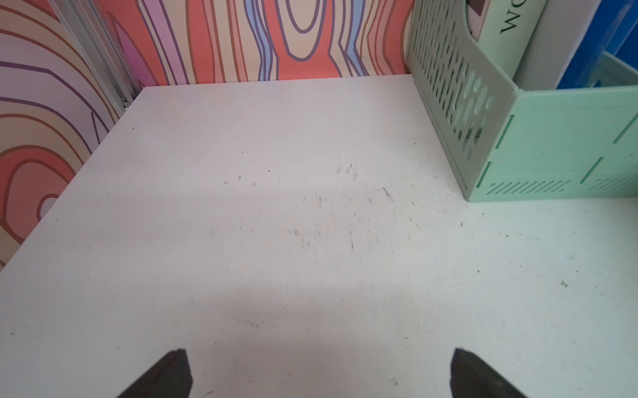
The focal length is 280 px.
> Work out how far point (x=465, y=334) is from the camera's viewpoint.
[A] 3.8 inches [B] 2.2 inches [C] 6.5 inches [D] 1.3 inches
[C]
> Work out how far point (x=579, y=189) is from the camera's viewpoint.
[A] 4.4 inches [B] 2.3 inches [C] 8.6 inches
[C]
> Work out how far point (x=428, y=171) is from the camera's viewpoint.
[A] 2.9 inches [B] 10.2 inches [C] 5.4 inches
[B]
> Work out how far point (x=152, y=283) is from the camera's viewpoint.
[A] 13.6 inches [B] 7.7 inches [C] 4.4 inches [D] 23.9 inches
[B]
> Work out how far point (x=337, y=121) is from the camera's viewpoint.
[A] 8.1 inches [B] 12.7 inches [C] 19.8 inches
[B]
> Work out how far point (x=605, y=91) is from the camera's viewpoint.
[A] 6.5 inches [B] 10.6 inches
[A]
